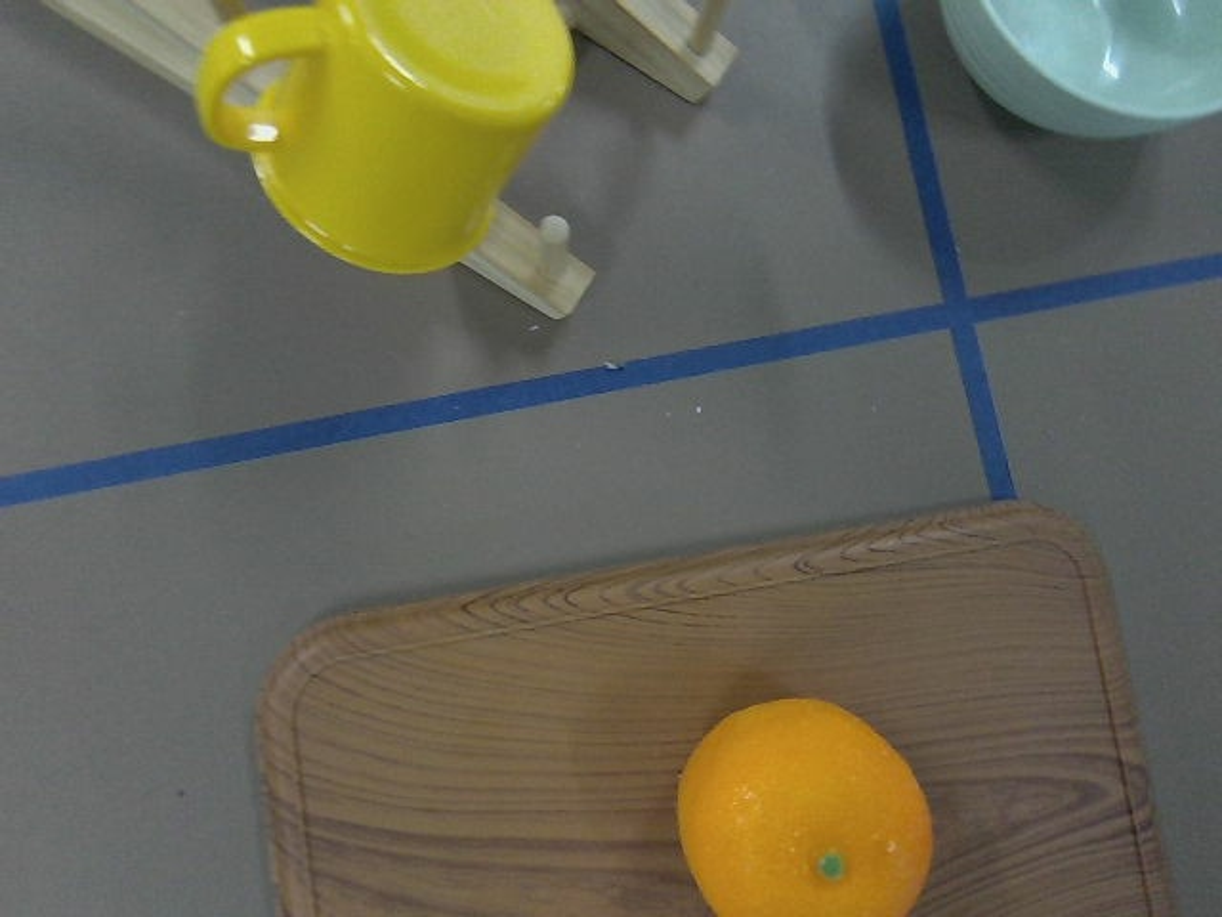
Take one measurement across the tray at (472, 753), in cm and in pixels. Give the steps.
True span ≈ 30.5 cm
Edge pixels: (260, 709), (1133, 709)
Span in pixels = 1133 − 260 = 873 px
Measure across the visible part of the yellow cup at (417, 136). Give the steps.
True span ≈ 8.6 cm
Edge pixels: (210, 136), (535, 136)
Span in pixels = 535 − 210 = 325 px
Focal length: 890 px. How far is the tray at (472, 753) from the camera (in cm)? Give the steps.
Depth = focal length × true span ÷ span in pixels = 890 × 30.5 ÷ 873 = 31.1 cm
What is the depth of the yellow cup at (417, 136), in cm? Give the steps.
Depth = focal length × true span ÷ span in pixels = 890 × 8.6 ÷ 325 = 23.6 cm
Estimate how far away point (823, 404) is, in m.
0.33
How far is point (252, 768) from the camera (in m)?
0.30
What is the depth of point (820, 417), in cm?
33.2
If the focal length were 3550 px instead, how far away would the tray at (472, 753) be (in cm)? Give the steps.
Depth = focal length × true span ÷ span in pixels = 3550 × 30.5 ÷ 873 = 124.0 cm
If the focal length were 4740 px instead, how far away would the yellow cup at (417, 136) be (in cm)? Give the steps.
Depth = focal length × true span ÷ span in pixels = 4740 × 8.6 ÷ 325 = 125.4 cm
